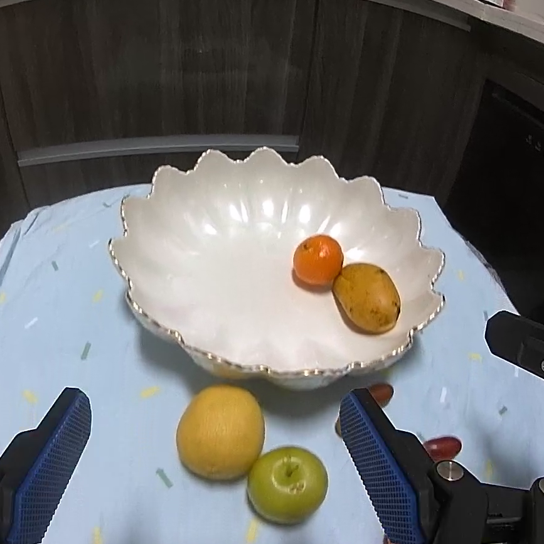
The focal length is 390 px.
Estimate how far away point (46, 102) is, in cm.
61.3
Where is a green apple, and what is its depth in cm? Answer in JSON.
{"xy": [287, 480], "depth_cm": 19.5}
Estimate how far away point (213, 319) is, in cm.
32.0
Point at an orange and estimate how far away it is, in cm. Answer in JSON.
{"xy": [319, 259], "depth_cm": 32.6}
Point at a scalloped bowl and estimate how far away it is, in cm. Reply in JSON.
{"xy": [204, 251], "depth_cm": 37.8}
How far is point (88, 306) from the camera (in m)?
0.328
